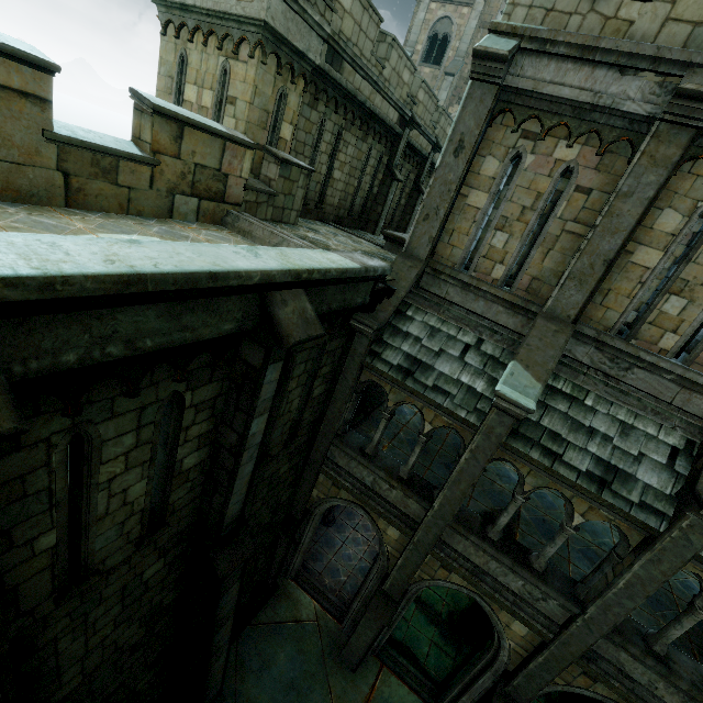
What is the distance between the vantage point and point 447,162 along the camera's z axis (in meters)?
7.20

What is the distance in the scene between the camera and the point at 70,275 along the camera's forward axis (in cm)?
232

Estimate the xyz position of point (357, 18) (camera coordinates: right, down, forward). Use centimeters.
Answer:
(16, -895, 944)

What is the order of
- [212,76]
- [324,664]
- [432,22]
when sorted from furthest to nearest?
[432,22]
[324,664]
[212,76]

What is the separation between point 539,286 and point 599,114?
2.98 meters

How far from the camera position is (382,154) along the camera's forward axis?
1409 centimetres

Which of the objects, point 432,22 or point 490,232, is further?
point 432,22

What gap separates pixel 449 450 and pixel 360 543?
212 inches

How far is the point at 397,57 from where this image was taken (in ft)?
38.1

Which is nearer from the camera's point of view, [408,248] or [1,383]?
[1,383]

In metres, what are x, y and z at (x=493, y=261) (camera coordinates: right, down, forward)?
(3.01, -1.89, 7.43)

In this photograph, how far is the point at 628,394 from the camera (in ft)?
21.8

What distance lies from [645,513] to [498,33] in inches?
343

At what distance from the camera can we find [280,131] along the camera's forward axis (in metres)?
9.45

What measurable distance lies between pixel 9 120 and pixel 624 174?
29.6ft

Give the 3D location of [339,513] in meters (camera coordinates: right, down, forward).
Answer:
(-0.48, 6.68, 14.48)

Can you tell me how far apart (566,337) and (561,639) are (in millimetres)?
5951

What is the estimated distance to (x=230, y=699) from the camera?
27.7 feet

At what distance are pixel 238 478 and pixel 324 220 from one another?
10.1 metres

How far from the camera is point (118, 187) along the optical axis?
5793 millimetres

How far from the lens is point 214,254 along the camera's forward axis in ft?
12.3

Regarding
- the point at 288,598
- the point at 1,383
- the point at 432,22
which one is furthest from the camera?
the point at 432,22
